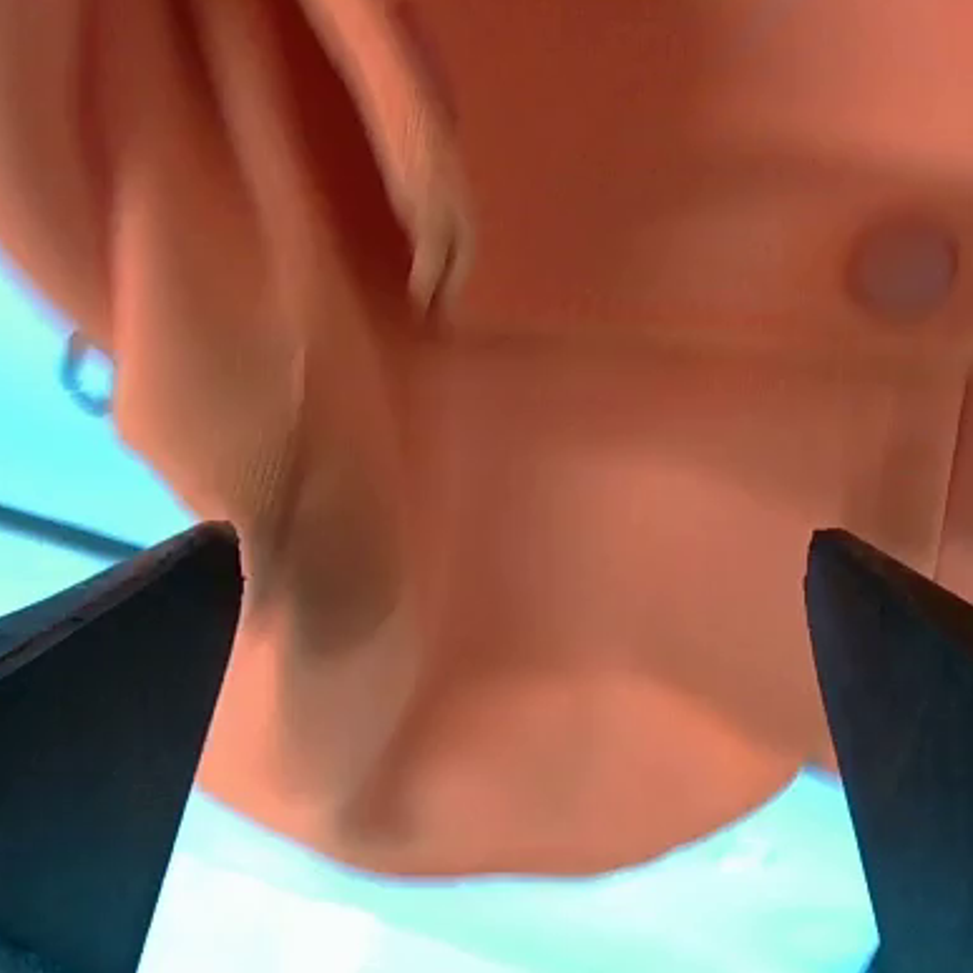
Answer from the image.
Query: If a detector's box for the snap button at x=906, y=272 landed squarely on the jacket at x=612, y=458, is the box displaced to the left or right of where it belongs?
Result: left
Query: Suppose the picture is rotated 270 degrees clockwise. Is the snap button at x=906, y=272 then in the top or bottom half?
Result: top
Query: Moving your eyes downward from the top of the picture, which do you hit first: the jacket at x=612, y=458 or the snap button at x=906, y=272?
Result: the snap button
